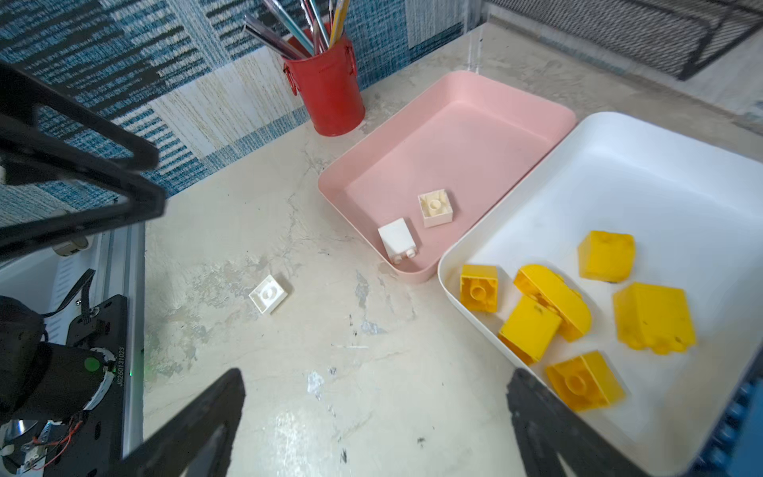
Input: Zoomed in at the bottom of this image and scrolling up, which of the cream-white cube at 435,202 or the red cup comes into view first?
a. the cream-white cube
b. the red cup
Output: a
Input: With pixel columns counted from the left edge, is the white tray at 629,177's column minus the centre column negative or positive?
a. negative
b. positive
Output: b
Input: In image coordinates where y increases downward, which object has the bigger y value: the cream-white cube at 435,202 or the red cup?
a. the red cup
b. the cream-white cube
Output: b
